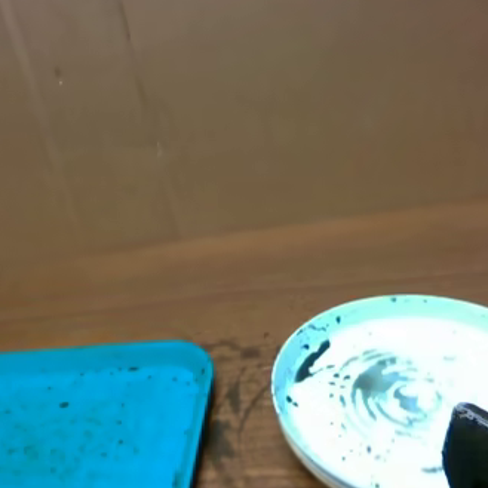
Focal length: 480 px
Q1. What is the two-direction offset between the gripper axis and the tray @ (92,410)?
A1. 95 mm to the left, 197 mm down

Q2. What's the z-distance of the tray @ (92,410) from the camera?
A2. ~375 mm

